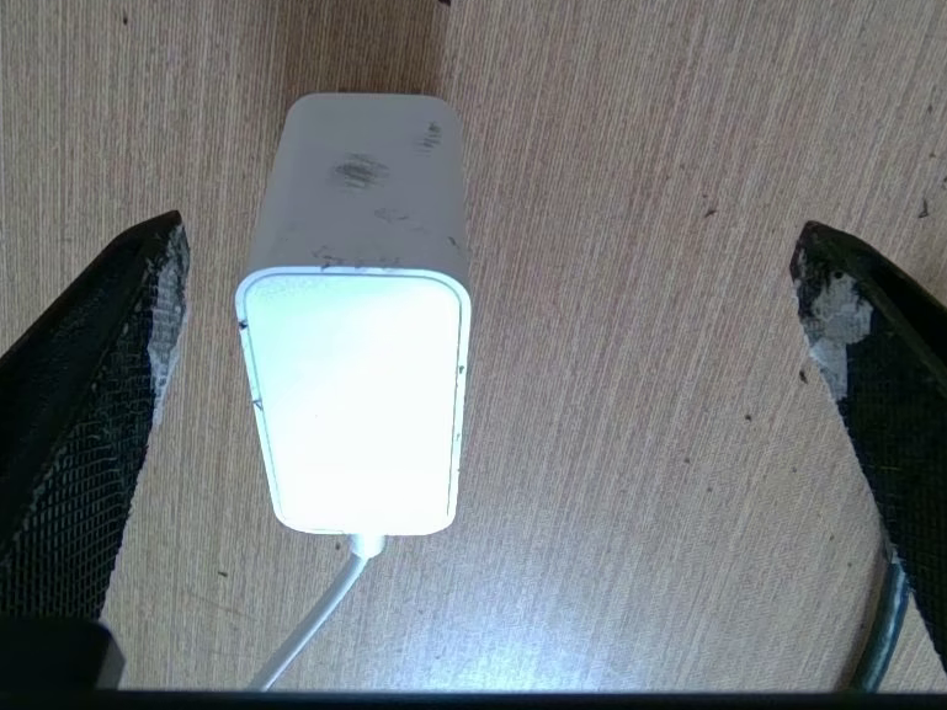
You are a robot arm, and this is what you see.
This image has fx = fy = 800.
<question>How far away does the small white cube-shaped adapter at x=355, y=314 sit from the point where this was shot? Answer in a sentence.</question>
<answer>The small white cube-shaped adapter at x=355, y=314 is at a depth of 9 cm.</answer>
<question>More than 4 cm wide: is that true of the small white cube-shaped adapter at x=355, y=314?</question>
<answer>No</answer>
